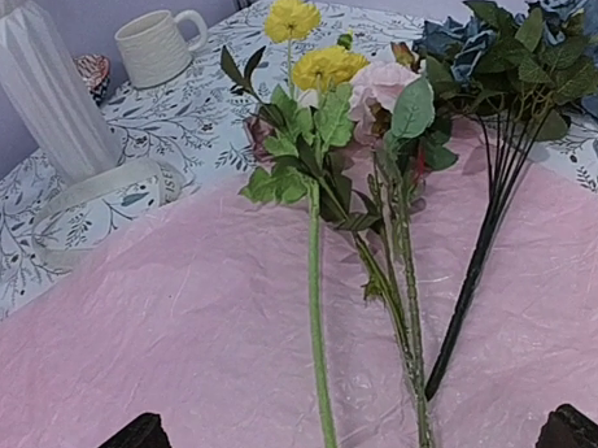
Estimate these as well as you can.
Query: Which gripper side, left or right, should face the green leaf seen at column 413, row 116 for a sideways push, as the camera sees it?
a: right b: left
Result: a
Query: If the green leaf is handed over to where the vase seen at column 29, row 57 sits, which way does it travel in the image, left or right?
a: right b: left
Result: b
Query: After a pan to centre the vase that goes twice as far as needed, on which side of centre does the vase end up, left or right?
a: right b: left
Result: a
